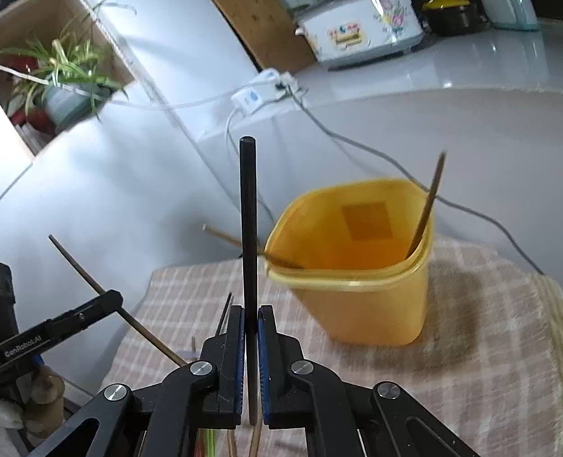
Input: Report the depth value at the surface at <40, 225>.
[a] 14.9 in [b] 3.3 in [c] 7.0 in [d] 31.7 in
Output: [a]
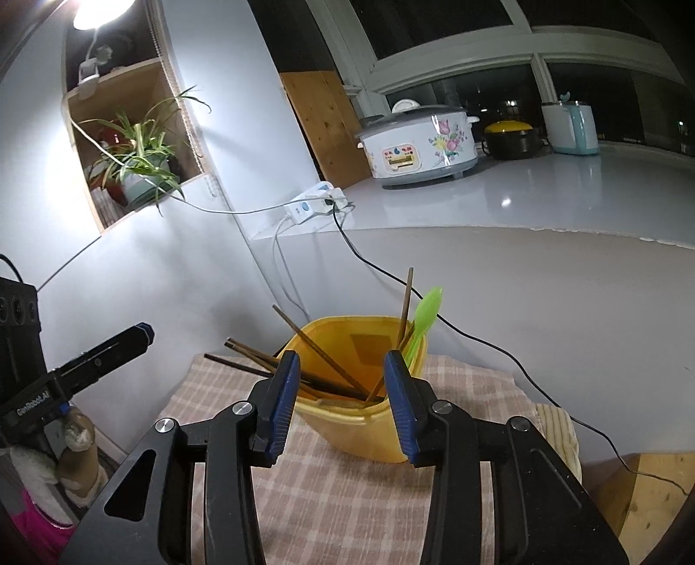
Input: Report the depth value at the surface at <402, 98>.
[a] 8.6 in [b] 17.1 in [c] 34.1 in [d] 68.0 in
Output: [c]
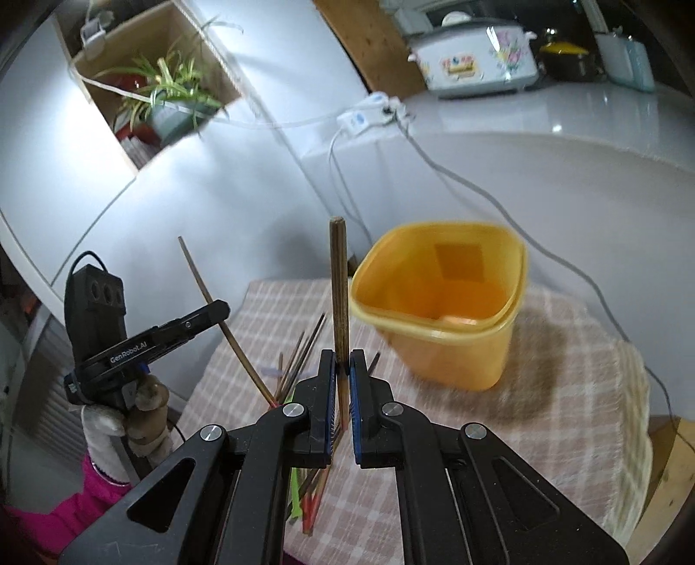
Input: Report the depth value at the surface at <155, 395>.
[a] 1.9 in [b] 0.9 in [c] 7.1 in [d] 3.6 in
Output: [c]
